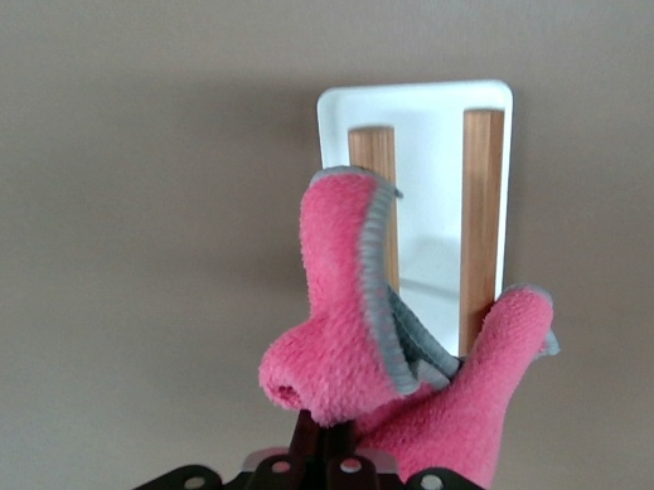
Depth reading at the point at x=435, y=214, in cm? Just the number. 29.0
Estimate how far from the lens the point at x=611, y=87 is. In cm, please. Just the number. 25.1
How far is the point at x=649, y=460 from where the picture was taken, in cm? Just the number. 35.3
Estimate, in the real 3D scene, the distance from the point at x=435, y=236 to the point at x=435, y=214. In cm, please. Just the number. 1.4
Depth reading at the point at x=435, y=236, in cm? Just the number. 29.6
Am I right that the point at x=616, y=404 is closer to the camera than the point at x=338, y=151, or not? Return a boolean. false
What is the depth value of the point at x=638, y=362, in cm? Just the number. 31.9
